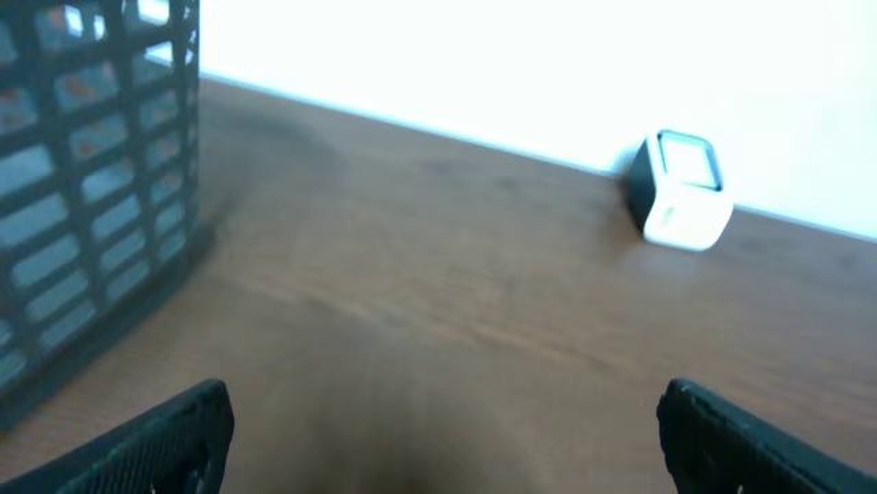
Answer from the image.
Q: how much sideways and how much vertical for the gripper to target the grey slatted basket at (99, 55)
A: 5.4 in to the left, then 2.5 in up.
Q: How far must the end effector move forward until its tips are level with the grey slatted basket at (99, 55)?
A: ~4.8 in.
